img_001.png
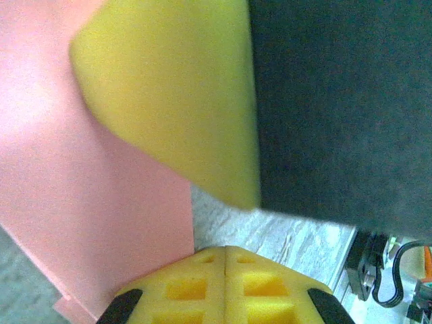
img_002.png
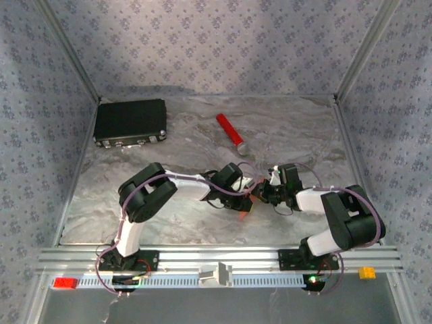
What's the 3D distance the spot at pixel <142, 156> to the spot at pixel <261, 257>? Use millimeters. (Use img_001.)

46

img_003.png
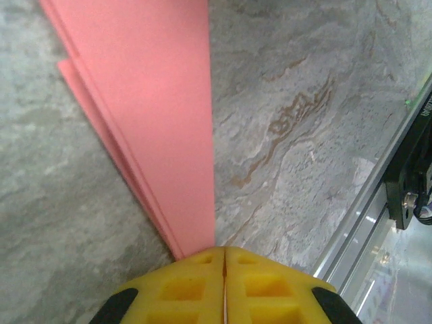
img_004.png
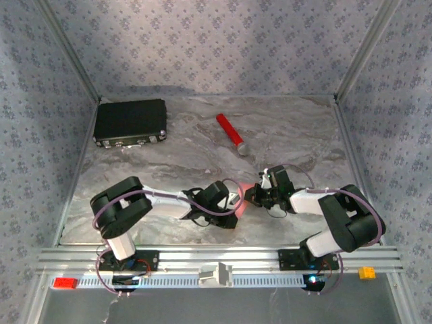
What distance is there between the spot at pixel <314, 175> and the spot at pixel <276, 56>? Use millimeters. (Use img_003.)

62

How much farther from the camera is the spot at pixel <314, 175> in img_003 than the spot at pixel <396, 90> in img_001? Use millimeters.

104

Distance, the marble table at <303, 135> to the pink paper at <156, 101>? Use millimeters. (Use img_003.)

74

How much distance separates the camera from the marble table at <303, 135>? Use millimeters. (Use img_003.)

119

